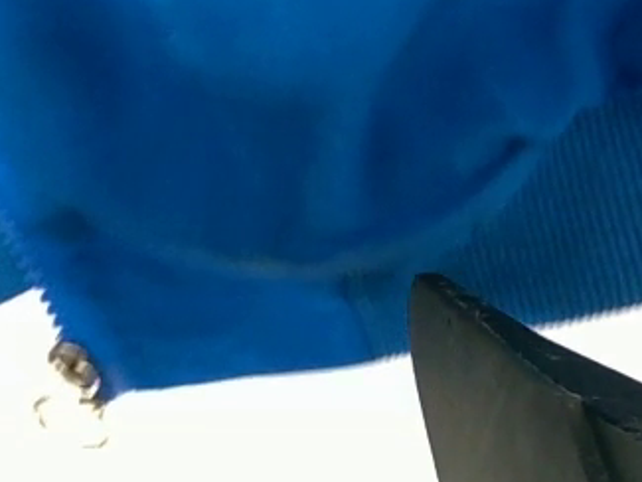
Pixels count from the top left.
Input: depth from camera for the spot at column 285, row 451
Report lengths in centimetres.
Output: 18.6cm
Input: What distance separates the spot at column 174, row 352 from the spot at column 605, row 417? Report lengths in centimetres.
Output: 10.1cm
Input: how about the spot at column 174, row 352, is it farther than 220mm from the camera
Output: No
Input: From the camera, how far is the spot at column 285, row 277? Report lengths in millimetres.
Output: 149mm
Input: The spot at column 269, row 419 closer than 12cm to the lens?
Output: No
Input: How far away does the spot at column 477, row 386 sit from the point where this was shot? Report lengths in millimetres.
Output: 115mm
